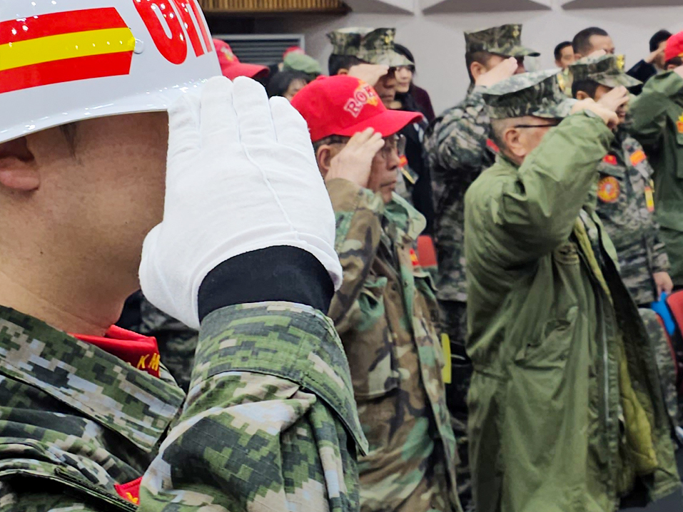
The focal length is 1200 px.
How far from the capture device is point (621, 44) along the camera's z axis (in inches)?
312

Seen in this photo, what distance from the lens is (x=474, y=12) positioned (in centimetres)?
841

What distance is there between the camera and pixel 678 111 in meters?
5.24

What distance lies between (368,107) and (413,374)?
58 centimetres

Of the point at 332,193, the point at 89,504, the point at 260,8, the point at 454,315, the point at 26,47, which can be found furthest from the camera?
the point at 260,8

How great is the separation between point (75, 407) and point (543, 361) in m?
1.98

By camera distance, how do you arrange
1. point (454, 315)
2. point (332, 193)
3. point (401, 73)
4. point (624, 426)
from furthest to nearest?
point (401, 73) > point (454, 315) > point (624, 426) > point (332, 193)

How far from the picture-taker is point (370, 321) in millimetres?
2392

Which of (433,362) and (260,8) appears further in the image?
(260,8)

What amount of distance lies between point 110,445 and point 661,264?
4.17 metres

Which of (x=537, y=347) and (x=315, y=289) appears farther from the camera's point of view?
(x=537, y=347)

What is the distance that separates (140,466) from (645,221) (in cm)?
406

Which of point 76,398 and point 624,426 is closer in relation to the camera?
point 76,398

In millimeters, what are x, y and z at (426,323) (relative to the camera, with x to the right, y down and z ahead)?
(186, 147, 2608)

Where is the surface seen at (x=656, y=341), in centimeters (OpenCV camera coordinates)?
(97, 26, 363)

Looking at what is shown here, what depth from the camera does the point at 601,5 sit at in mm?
7978

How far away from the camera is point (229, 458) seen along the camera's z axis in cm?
64

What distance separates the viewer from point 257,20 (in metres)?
9.19

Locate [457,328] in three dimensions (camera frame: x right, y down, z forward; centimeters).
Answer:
(43, 27, 441)

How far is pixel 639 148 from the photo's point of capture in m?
4.92

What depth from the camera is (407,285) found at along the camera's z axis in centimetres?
252

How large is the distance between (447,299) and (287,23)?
513 cm

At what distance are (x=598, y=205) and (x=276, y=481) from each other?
4.14 metres
